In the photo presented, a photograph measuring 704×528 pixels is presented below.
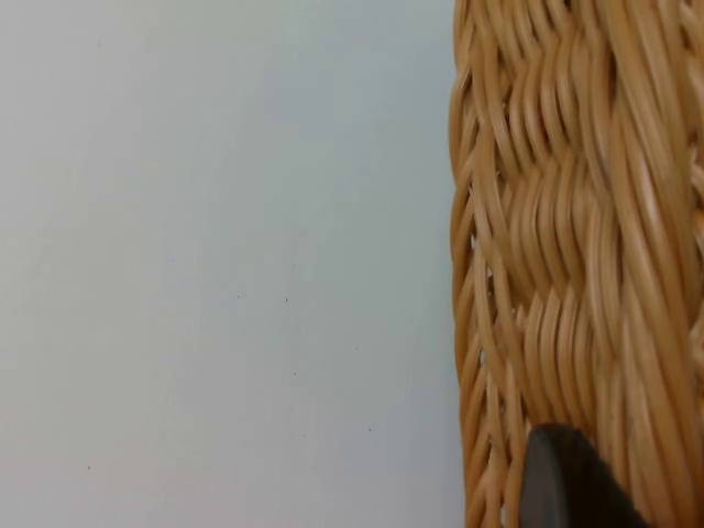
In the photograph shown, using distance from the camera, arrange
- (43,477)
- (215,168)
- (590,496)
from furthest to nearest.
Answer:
(215,168), (43,477), (590,496)

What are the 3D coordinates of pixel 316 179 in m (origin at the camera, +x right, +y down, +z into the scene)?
(-0.018, -0.044, 0.306)

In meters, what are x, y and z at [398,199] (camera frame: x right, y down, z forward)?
(0.021, -0.037, 0.327)

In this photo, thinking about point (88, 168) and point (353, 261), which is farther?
point (353, 261)

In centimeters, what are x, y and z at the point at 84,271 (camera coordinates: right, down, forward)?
(-10.0, -0.2, 25.1)

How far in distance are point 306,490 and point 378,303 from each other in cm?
8.8

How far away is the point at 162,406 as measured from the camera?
0.839 ft

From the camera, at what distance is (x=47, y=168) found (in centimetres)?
25.1

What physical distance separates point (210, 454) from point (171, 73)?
0.510 feet

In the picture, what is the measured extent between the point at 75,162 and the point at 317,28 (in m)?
0.132

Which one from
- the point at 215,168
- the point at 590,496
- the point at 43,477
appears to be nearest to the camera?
the point at 590,496

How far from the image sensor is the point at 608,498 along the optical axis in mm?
85

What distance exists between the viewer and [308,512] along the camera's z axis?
27.6 cm

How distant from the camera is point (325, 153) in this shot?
31.1 cm

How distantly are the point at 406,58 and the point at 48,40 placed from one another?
0.167 m

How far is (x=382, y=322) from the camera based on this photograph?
12.20 inches

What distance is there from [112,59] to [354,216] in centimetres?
12.0

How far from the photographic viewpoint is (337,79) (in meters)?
0.321

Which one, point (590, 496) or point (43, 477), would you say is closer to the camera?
point (590, 496)

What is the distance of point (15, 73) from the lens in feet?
0.822

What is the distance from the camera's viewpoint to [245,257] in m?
0.282

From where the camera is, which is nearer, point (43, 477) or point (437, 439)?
point (43, 477)

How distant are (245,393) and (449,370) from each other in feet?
0.340
